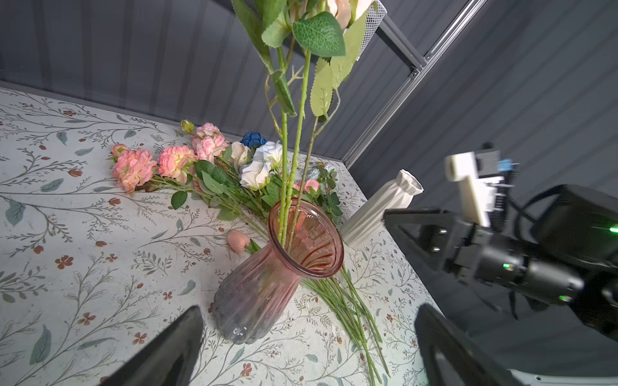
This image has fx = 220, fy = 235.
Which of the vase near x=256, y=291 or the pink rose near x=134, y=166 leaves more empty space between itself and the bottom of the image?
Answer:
the pink rose
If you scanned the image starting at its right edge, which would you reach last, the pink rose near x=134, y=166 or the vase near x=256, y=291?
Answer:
the pink rose
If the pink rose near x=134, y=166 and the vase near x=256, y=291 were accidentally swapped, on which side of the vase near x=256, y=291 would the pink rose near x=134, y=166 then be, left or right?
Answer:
right
